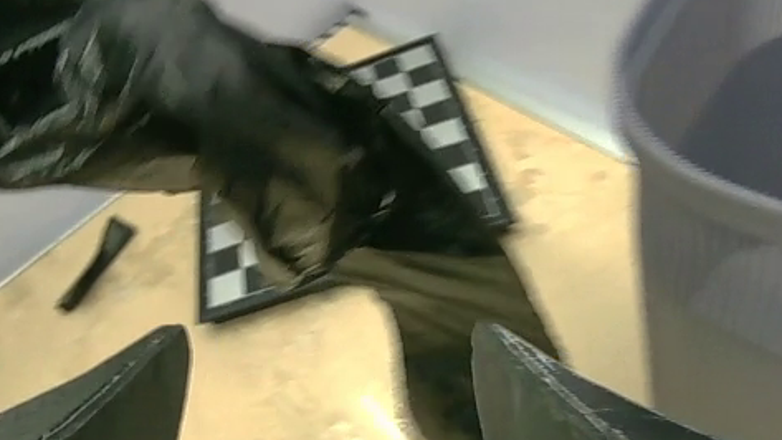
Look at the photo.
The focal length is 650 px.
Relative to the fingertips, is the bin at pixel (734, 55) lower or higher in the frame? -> Higher
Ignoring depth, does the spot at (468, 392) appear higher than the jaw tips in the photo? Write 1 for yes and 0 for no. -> 0
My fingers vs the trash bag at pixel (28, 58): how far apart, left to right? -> Left by 8.9 centimeters
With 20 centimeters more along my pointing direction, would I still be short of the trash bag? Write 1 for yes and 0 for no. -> 0
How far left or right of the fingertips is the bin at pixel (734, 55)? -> Right by 22.3 centimeters
